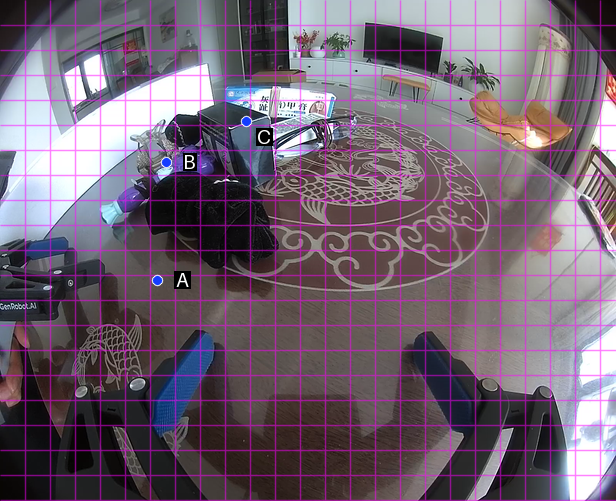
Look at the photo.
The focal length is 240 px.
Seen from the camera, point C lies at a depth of 14 cm.
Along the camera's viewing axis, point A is 13 cm out.
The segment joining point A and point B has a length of 14 cm.
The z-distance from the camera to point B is 20 cm.
